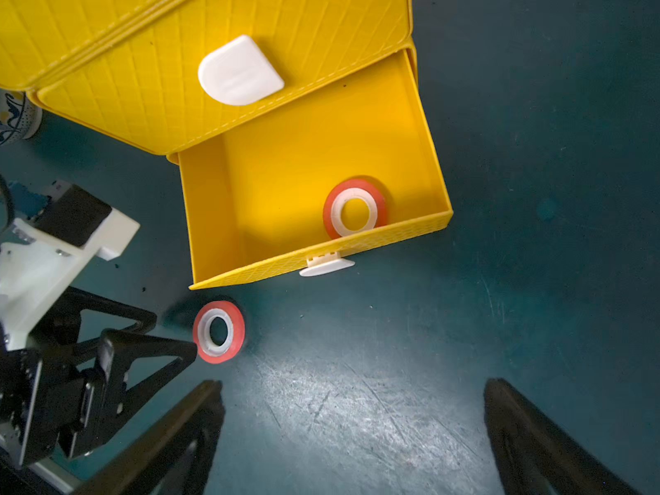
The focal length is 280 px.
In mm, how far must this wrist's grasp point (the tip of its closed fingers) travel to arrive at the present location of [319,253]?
106

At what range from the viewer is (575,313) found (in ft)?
0.590

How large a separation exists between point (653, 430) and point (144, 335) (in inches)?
13.34

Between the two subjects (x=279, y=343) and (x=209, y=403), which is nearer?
(x=209, y=403)

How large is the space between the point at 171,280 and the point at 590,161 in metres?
0.376

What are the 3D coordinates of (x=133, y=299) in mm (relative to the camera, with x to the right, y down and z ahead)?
(-209, 51, 310)

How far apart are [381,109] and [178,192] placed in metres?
0.227

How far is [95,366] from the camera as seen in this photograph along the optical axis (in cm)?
18.9

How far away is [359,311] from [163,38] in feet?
0.647

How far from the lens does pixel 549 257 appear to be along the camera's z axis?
18.8cm

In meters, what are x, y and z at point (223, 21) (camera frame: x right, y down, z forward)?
(-0.047, -0.094, 0.125)

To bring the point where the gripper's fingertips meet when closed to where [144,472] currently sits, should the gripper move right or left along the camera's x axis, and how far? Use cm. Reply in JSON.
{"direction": "left", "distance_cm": 5.1}

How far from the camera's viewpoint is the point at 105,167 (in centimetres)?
35.0

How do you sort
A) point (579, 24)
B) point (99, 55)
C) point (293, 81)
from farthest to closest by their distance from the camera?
point (579, 24)
point (293, 81)
point (99, 55)

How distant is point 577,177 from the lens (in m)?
0.187

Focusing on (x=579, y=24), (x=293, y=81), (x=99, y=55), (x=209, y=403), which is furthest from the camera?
(x=579, y=24)

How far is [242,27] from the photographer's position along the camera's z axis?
12.9cm

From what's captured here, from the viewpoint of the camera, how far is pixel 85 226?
0.614ft

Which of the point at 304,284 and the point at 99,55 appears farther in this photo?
the point at 304,284

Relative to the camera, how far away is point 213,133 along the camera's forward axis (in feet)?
0.624

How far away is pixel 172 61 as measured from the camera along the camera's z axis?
5.41 inches

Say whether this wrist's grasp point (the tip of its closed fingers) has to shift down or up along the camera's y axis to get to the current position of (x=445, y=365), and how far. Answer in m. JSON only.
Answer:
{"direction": "down", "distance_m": 0.033}

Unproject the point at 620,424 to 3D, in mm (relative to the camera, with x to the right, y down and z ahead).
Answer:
(184, 105, 167)

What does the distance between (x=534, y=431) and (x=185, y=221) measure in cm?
31.7

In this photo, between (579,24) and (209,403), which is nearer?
(209,403)

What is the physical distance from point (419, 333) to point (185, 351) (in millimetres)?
188

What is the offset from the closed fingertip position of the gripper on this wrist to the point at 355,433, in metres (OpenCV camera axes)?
(0.015, 0.087, 0.123)
